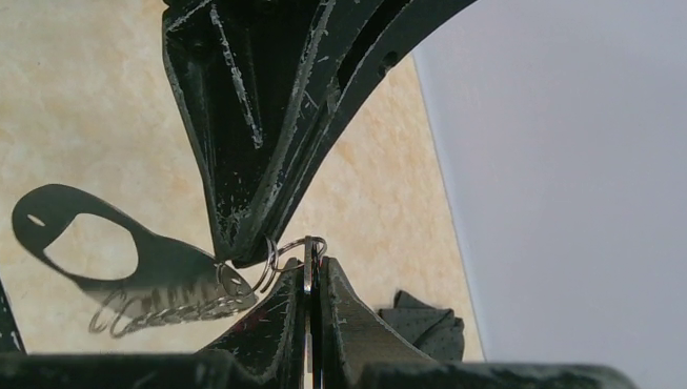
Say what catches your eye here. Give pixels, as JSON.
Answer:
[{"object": "thin silvery wire keyring", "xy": [294, 244]}]

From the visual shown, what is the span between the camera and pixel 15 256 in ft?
1.20

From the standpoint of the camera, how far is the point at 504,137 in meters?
0.82

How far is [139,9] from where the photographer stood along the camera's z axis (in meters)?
0.47

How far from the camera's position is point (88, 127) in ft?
1.38

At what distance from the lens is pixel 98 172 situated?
42.2 cm

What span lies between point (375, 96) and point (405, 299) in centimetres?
33.4

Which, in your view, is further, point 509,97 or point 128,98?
point 509,97

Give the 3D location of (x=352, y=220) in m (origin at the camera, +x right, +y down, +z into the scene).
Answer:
(0.014, 0.038, 0.677)

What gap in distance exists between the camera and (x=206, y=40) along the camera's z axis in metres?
0.15

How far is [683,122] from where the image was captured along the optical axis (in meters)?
0.65

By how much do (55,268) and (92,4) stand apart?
0.841 ft

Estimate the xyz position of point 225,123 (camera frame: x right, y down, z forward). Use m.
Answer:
(-0.039, -0.023, 0.149)

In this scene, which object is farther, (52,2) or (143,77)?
(143,77)

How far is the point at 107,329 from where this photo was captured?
0.41m

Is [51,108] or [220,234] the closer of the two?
[220,234]

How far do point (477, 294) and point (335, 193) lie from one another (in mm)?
439

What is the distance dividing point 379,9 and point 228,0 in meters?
0.05
